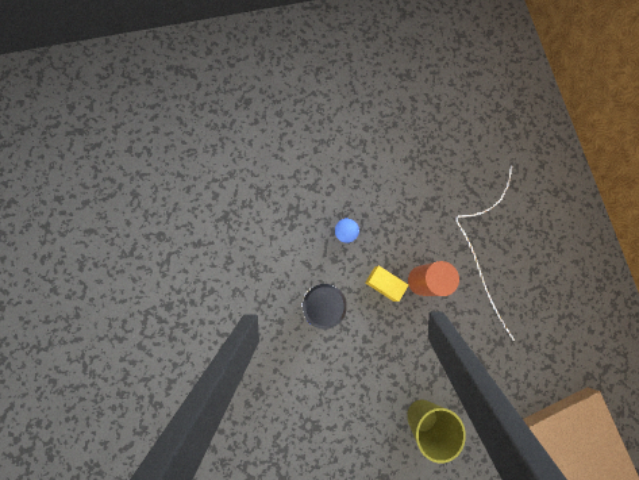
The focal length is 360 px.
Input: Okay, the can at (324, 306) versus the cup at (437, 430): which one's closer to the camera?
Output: can
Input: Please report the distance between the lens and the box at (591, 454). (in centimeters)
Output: 51.7
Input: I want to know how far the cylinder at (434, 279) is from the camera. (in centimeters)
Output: 48.8
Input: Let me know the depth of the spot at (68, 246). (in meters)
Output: 0.557
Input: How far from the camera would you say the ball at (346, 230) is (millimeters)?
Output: 541
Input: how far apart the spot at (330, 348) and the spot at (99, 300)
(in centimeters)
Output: 34.5
